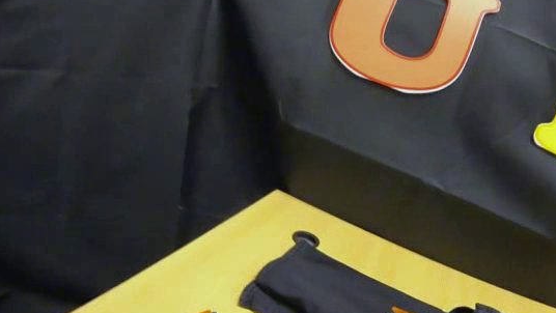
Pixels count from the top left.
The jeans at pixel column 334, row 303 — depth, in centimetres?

I'd say 41 cm.

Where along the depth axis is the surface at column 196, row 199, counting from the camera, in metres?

Roughly 0.81 m from the viewpoint.

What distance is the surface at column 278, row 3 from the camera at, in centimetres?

That's 62 cm.

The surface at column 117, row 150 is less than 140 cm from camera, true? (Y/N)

Y

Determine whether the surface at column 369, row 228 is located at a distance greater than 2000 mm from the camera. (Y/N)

N

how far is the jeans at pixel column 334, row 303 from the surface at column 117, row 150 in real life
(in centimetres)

Approximately 52 cm.

